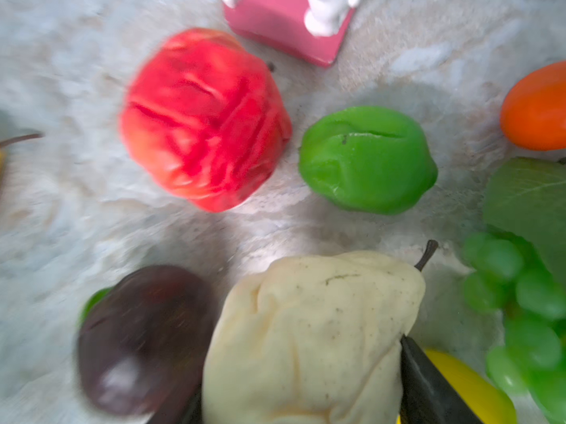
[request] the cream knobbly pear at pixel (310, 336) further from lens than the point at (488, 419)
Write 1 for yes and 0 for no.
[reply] 0
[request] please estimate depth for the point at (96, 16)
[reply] 18.3 centimetres.
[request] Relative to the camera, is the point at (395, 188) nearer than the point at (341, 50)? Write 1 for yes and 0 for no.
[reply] 1
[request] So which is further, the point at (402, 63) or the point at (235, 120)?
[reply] The point at (402, 63).
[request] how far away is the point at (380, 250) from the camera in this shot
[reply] 15.4 centimetres.
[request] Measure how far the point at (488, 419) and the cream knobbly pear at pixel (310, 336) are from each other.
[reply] 8.9 centimetres.
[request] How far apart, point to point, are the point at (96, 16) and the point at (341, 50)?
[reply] 16.1 centimetres.
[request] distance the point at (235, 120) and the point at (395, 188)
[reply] 7.3 centimetres.
